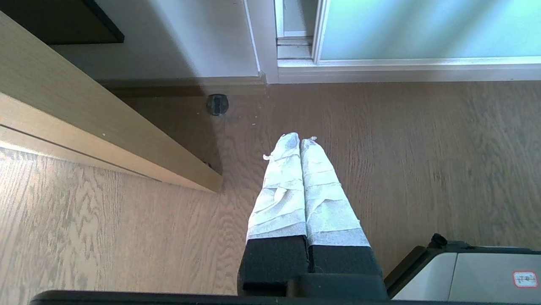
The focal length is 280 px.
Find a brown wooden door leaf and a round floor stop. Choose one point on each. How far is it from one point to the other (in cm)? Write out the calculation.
Brown wooden door leaf: pixel (85, 122), depth ~ 23.3 cm
Round floor stop: pixel (217, 104), depth ~ 76.1 cm
Offset across the image ~ 11.5 cm
Depth offset = 76.1 - 23.3 = 52.8 cm
Straight-line distance = sqrt(offset across the image**2 + depth offset**2) = sqrt(11.5**2 + 52.8**2) = 54.0 cm
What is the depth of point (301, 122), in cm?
74.4
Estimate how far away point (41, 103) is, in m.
0.19
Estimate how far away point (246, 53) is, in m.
0.62
